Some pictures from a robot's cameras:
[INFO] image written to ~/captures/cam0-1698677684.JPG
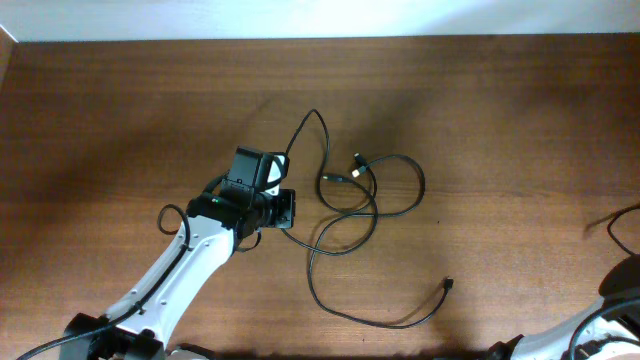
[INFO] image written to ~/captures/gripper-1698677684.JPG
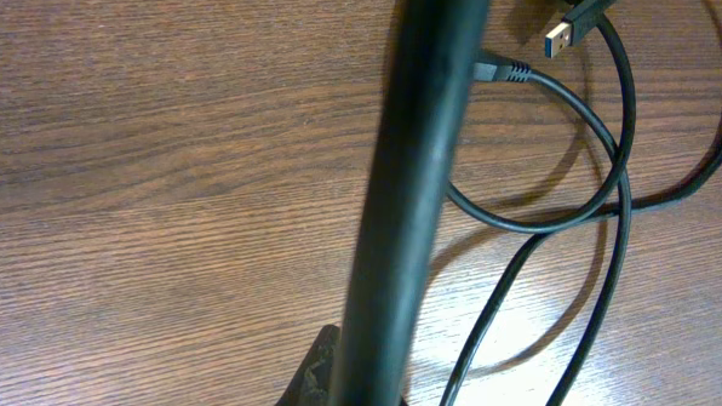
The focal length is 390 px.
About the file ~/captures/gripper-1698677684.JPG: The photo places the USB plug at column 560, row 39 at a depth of 20 cm.
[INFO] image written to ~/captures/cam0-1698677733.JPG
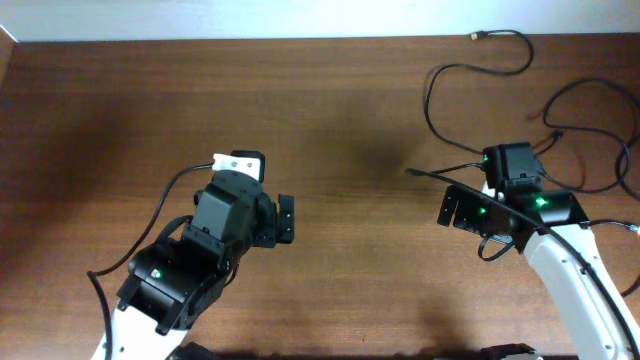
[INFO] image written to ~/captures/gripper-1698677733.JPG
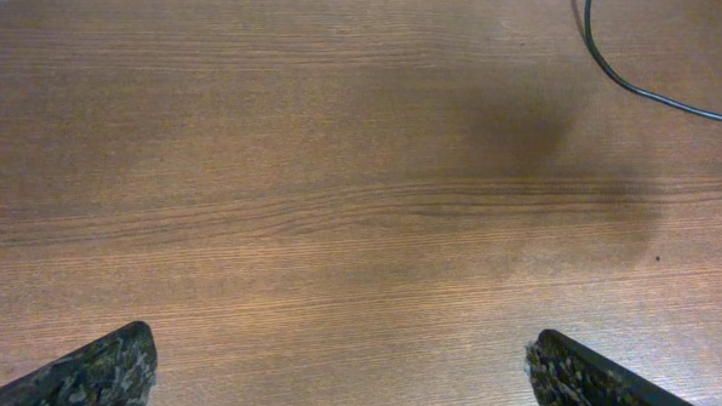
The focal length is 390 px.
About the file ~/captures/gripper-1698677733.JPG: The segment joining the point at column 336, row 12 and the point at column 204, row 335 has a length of 35 cm.
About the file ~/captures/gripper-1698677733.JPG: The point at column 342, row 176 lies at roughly 37 cm from the camera.
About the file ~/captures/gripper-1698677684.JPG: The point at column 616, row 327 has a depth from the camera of 23 cm.
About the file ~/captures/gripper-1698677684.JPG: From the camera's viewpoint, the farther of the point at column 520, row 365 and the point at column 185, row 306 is the point at column 520, row 365.
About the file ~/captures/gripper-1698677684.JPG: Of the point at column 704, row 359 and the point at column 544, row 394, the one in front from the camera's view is the point at column 544, row 394.
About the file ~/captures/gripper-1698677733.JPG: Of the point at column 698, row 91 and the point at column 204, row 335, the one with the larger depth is the point at column 698, row 91.
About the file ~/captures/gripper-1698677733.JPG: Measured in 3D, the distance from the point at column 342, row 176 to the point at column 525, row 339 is 22 cm.
